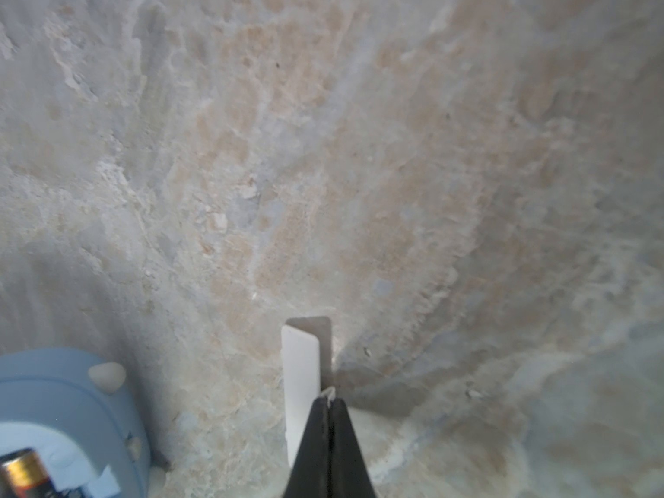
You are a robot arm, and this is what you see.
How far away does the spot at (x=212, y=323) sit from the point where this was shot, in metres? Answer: Depth: 0.116 metres.
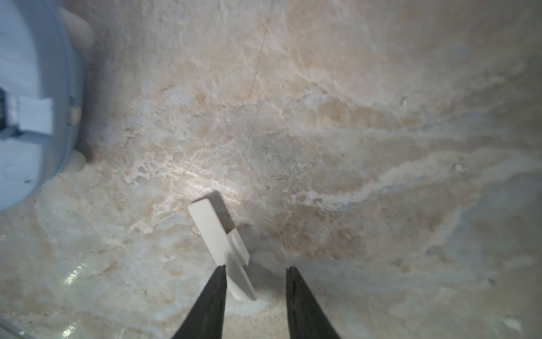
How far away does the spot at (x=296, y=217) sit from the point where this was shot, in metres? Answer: Depth: 0.093 metres.
